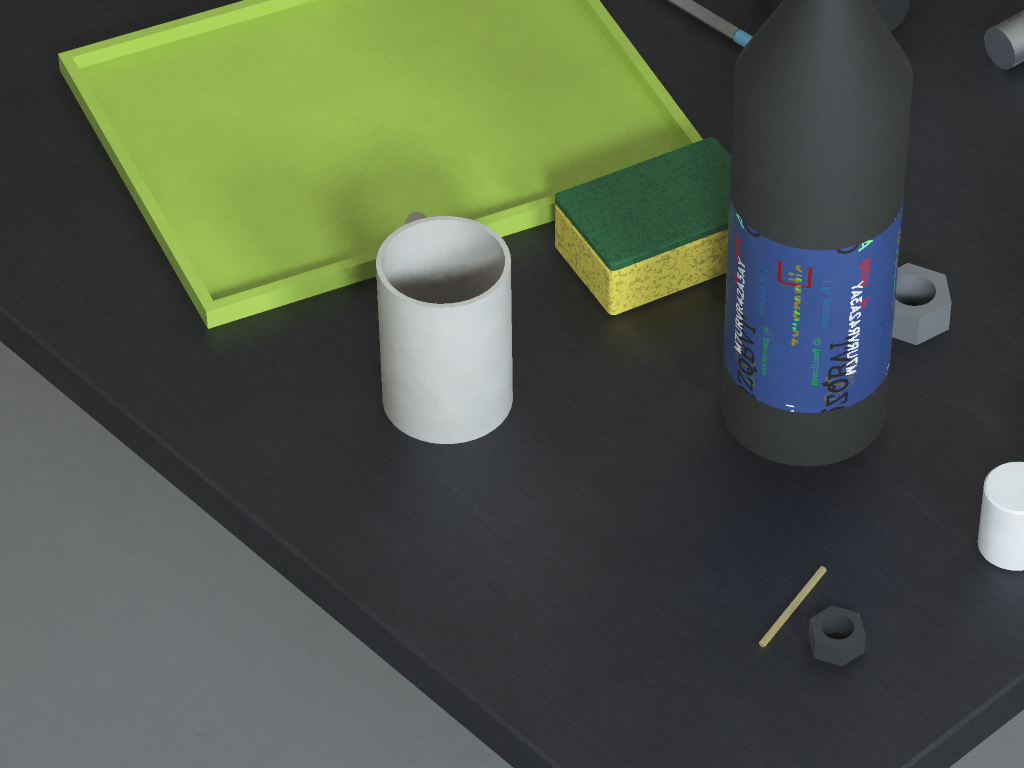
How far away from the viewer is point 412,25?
2279 millimetres

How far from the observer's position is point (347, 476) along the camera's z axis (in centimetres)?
201.9

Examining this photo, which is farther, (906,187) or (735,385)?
(906,187)

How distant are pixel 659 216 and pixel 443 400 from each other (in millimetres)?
178

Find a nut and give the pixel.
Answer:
(926, 314)

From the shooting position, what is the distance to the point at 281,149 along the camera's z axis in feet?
7.22

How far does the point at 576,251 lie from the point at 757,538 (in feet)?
0.72

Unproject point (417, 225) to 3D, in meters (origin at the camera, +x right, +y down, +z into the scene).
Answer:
(-0.050, -0.083, 2.011)

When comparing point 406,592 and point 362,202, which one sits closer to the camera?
point 406,592

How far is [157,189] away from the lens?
7.143ft

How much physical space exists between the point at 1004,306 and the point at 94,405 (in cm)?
50.1

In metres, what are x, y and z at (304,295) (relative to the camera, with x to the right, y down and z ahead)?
(-0.115, -0.049, 2.114)

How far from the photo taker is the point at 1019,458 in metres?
2.02

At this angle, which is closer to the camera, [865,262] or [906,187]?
[865,262]

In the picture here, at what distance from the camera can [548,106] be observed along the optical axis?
2225 mm

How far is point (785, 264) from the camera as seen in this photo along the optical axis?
75.71 inches

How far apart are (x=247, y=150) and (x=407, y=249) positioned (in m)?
0.22

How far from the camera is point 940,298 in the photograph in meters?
2.08
